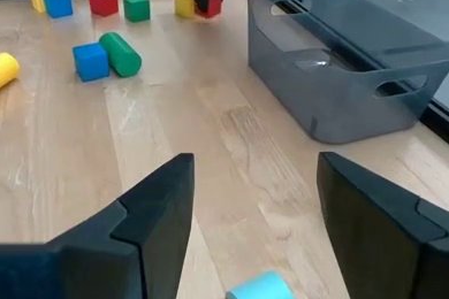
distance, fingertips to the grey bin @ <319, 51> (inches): 16.3
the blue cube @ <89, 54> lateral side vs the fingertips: left
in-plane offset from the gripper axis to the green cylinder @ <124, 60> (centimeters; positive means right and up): -11.6, -4.3
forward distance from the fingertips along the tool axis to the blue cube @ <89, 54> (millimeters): 296
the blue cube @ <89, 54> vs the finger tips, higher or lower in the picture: higher
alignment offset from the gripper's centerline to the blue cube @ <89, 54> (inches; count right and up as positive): -6.0, -1.4
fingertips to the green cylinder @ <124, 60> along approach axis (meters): 0.303
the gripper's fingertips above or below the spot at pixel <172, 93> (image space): below
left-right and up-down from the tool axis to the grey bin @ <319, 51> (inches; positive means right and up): 4.8, -2.1
